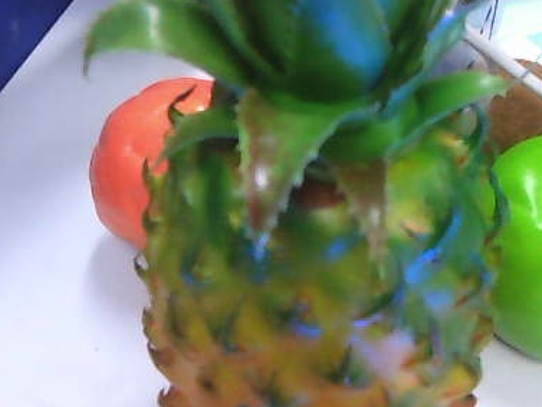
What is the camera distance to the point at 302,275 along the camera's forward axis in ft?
0.43

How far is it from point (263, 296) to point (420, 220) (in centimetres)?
3.6

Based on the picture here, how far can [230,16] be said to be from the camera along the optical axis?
0.386 ft

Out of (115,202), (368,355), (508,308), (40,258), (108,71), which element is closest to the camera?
(368,355)

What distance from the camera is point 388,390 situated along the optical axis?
14.9cm

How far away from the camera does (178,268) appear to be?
0.14m

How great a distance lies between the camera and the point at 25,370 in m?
0.25

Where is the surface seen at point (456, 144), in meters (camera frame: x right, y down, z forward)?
(0.040, -0.013, 0.139)

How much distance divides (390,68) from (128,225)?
0.523 feet

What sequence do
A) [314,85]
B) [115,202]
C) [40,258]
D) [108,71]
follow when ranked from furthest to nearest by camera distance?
[108,71] > [40,258] > [115,202] > [314,85]

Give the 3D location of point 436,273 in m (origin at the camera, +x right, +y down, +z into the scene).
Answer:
(0.035, 0.015, 0.138)

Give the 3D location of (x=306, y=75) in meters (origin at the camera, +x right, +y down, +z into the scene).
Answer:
(0.007, -0.023, 0.118)

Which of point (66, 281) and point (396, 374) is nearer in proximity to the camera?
point (396, 374)

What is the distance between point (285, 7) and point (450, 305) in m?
0.08

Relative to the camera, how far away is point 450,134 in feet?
0.46

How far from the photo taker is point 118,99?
1.250ft

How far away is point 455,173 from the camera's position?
0.14 m

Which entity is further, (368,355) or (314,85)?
(368,355)

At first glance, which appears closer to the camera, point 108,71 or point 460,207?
point 460,207

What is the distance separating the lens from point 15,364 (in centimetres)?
25.4

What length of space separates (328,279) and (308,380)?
0.092 ft

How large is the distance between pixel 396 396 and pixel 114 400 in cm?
12.5

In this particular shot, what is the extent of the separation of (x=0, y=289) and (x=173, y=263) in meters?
0.17
